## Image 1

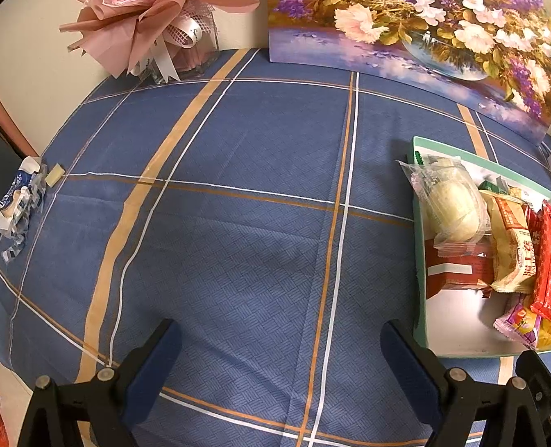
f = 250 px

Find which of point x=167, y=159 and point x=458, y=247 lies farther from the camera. point x=167, y=159
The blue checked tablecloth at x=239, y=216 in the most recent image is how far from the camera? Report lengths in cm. around 24.4 cm
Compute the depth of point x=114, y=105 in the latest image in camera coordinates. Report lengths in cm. around 40.1 cm
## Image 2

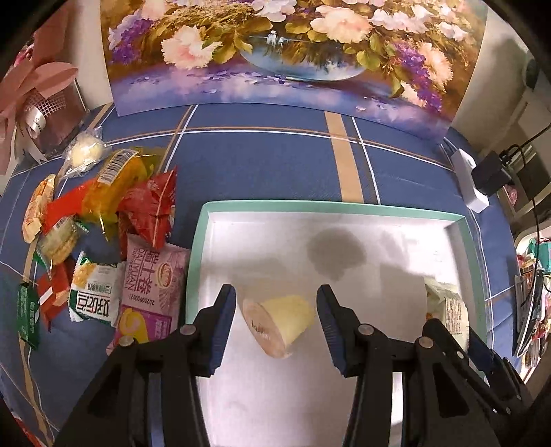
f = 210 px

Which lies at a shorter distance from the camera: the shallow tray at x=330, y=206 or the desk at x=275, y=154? the shallow tray
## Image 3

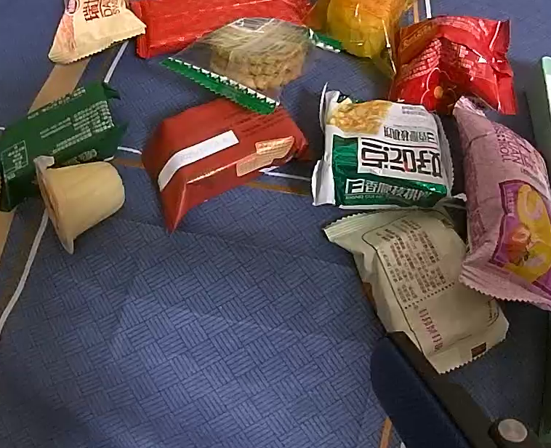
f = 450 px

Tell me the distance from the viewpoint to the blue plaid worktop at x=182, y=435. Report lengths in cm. around 17.9 cm
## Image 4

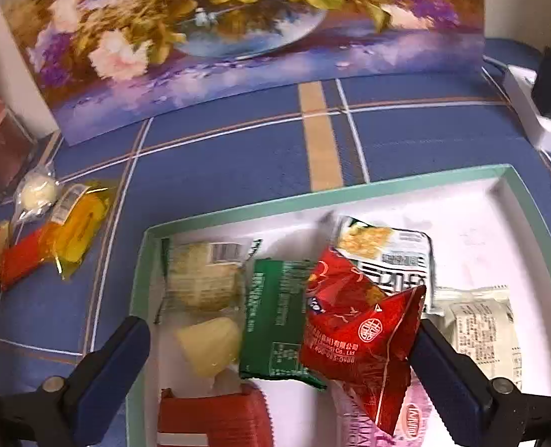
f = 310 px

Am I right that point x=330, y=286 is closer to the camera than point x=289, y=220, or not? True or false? true
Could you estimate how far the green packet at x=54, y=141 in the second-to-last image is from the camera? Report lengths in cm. around 21.0 cm
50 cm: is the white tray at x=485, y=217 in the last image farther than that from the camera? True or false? false
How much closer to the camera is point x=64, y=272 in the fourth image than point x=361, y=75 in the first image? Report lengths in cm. 12.5 cm
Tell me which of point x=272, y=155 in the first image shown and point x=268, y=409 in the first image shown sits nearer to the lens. point x=268, y=409 in the first image shown
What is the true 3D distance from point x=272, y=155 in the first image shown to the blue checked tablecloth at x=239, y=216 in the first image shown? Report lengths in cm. around 8.5 cm
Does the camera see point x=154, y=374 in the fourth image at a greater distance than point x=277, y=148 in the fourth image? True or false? false
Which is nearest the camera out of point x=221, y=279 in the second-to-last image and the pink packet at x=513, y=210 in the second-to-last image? the pink packet at x=513, y=210 in the second-to-last image
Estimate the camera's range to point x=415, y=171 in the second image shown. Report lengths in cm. around 24.1 cm
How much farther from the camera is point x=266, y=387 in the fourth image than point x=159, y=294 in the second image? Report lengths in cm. 4.7 cm
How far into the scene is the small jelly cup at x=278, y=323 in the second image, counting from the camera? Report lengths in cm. around 11.7 cm
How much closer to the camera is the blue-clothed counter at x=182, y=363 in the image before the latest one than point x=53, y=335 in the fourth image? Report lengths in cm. 3.3 cm
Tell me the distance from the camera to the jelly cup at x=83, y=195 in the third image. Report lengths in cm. around 19.6 cm
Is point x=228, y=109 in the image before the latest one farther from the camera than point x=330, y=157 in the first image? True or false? false
